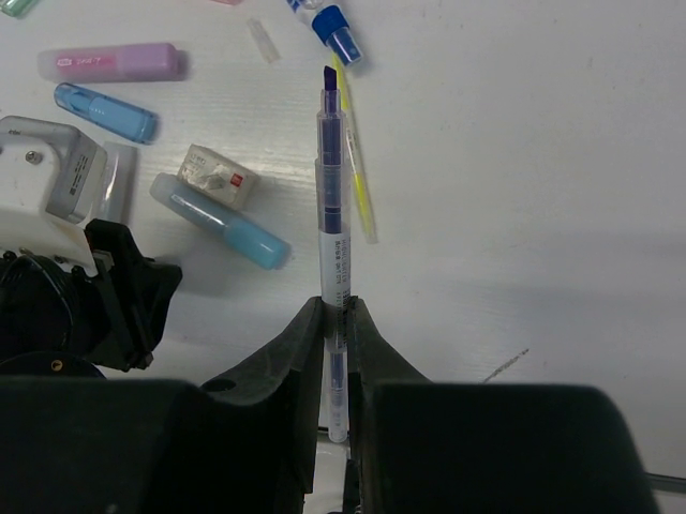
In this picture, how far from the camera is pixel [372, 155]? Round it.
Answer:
32 centimetres
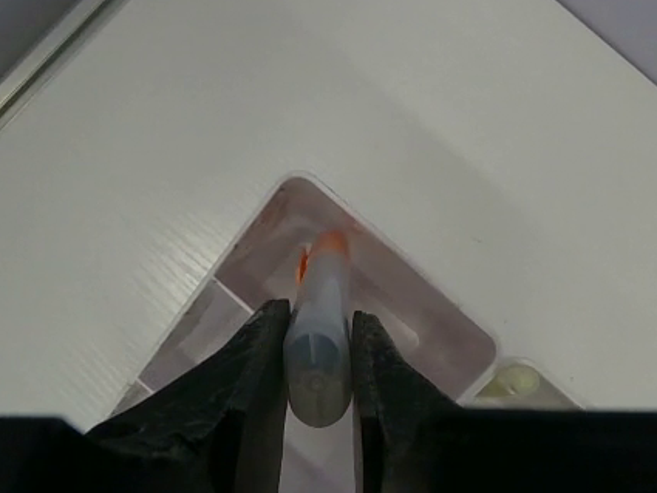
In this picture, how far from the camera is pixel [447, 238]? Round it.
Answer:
34 centimetres
